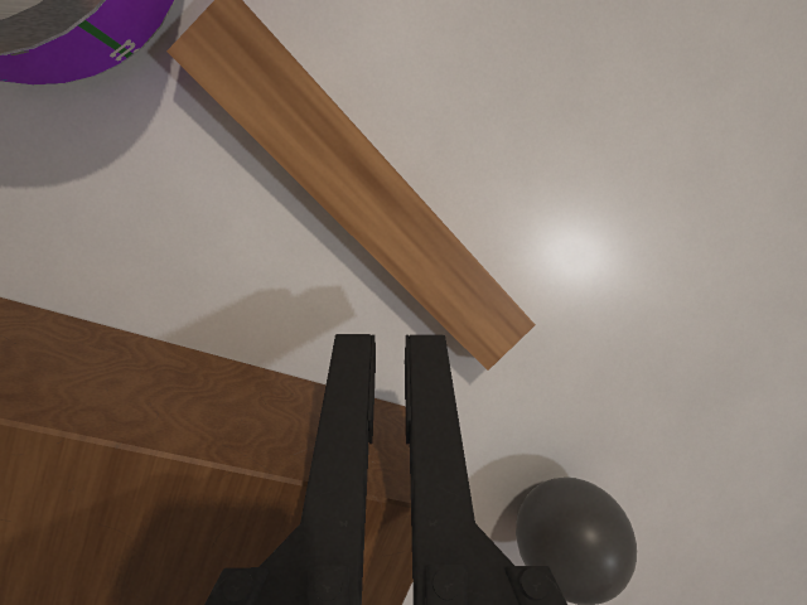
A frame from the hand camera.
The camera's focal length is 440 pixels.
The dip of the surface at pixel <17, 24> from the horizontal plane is 45°.
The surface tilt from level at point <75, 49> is 90°.
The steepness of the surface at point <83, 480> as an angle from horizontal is 0°.
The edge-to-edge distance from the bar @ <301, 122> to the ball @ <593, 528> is 5.5cm.
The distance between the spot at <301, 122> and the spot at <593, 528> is 16.0cm.
